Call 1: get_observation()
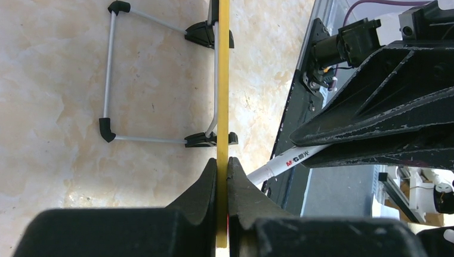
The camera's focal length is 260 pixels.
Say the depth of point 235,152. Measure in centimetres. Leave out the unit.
40.0
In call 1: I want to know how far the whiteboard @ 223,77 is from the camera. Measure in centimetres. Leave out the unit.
13.7
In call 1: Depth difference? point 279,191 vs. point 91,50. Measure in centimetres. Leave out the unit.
19.7
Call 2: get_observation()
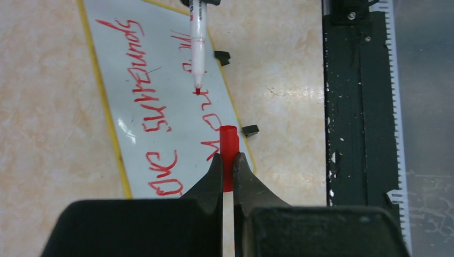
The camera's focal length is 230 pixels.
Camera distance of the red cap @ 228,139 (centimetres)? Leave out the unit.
14.0
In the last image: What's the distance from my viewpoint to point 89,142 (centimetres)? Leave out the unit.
42.5
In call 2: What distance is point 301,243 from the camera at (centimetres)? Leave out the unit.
3.0
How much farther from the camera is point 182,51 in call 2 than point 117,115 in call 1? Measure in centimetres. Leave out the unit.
7.9
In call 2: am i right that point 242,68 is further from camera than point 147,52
Yes
